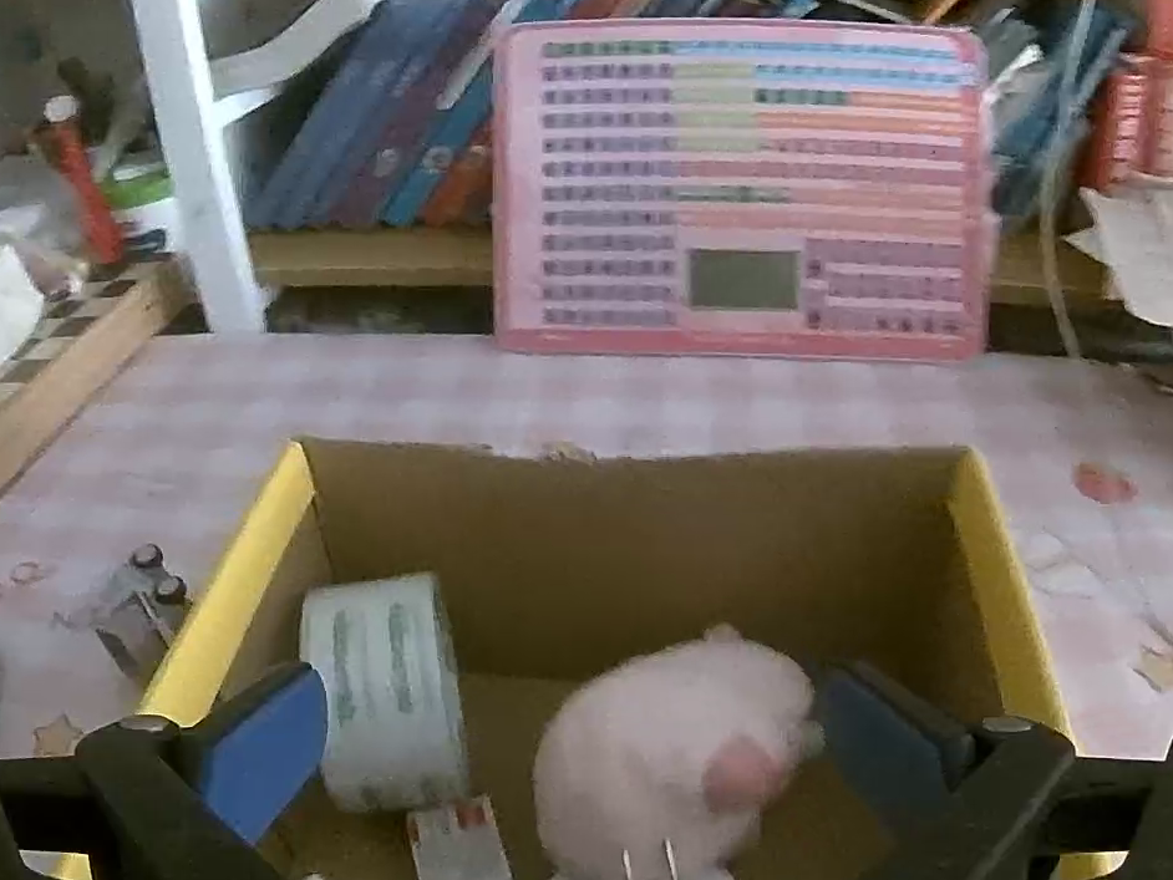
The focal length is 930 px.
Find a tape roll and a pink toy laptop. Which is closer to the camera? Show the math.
Tape roll: pixel (376, 639), depth ≈ 28.8 cm
Pink toy laptop: pixel (701, 184), depth ≈ 56.2 cm
Depths: 28.8 < 56.2
Closer to the camera: tape roll
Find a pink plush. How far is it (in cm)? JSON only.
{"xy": [674, 746], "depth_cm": 25.1}
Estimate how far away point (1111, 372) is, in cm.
53.9
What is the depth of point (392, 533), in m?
0.334
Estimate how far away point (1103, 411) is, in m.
0.505
